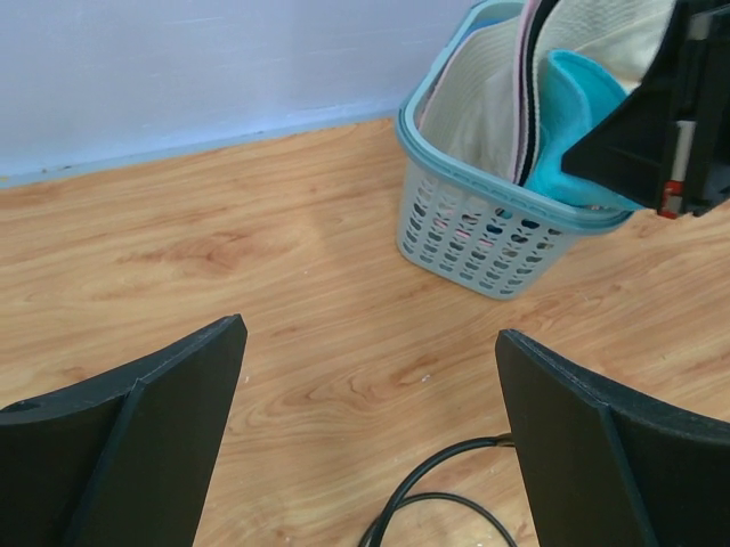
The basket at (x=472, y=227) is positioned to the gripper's right.
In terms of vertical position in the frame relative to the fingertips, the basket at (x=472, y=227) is further up.
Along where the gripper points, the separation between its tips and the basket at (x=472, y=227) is 19.7 cm.
